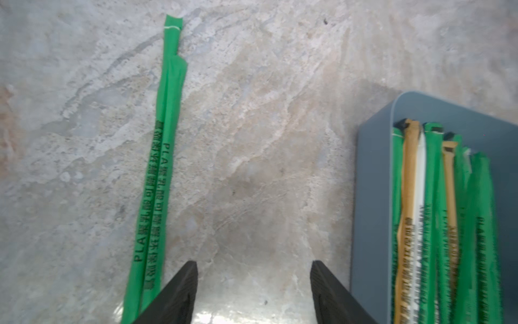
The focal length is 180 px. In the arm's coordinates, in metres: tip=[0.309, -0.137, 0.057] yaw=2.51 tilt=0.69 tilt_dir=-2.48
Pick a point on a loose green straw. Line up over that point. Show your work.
Loose green straw: at (158, 166)
Where the gripper would land: (243, 247)
Error right in the picture ≈ -0.061 m
Error up in the picture ≈ 0.055 m
Picture right, in the arm's axes = (cos(yaw), sin(yaw)) = (cos(2.51), sin(2.51)) = (-0.807, 0.590)
Picture up, in the arm's axes = (-sin(yaw), cos(yaw)) = (-0.590, -0.807)
Move = error right × picture right + error up × picture up = -0.061 × (-0.807, 0.590) + 0.055 × (-0.590, -0.807) = (0.017, -0.080) m
Target = tip + move = (0.309, -0.137) + (0.017, -0.080) = (0.326, -0.217) m
Length of the move = √(0.017² + (-0.080)²) = 0.082 m
Lined up before the move (within 0.02 m)? 0.082 ≥ 0.02, so no
